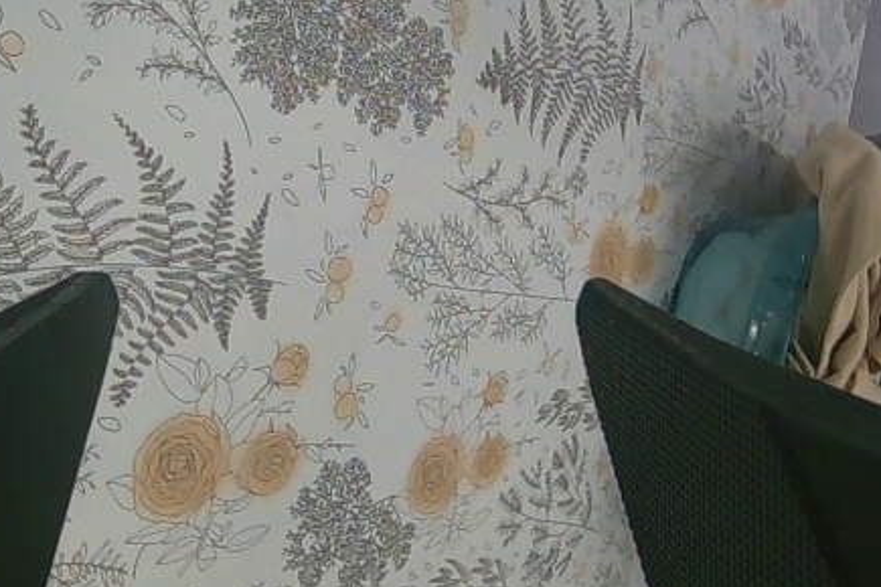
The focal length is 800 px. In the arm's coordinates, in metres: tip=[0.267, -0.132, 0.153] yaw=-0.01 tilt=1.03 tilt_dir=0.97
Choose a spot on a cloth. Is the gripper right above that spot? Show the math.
Cloth: pixel (859, 320)
Going straight down, the gripper lands at: (45, 226)
Offset right in the picture ≈ 0.409 m
Offset up in the picture ≈ -0.074 m
Picture right, in the arm's axes = (cos(yaw), sin(yaw)) = (cos(-0.01), sin(-0.01)) = (1.000, -0.010)
Picture up, in the arm's axes = (-sin(yaw), cos(yaw)) = (0.010, 1.000)
Move = offset right × picture right + offset up × picture up = 0.409 × (1.000, -0.010) + (-0.074) × (0.010, 1.000) = (0.408, -0.078) m
Target = tip + move = (0.267, -0.132) + (0.408, -0.078) = (0.675, -0.210) m
Distance to move = √(0.408² + (-0.078)²) = 0.415 m
Lined up (within 0.02 m)? 0.415 ≥ 0.02, so no
